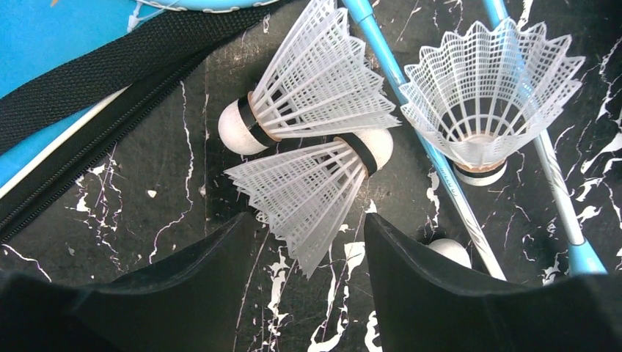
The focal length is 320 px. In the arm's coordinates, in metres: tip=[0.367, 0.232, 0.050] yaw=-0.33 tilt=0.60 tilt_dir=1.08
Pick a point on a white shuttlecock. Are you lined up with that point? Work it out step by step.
White shuttlecock: at (491, 87)
Going straight down, the gripper lands at: (308, 221)
Error right in the image ≈ 0.090 m
Error up in the image ≈ 0.061 m
Image right, in the arm's axes = (cos(yaw), sin(yaw)) = (cos(-0.33), sin(-0.33)) = (0.946, -0.324)
Image up, in the arm's axes = (-sin(yaw), cos(yaw)) = (0.324, 0.946)
Move = error right × image right + error up × image up = 0.090 × (0.946, -0.324) + 0.061 × (0.324, 0.946) = (0.105, 0.029) m
New position = tip + move = (0.367, 0.232) + (0.105, 0.029) = (0.472, 0.261) m
Length of the move = √(0.105² + 0.029²) = 0.109 m
Lined up (within 0.02 m)? 0.109 ≥ 0.02, so no
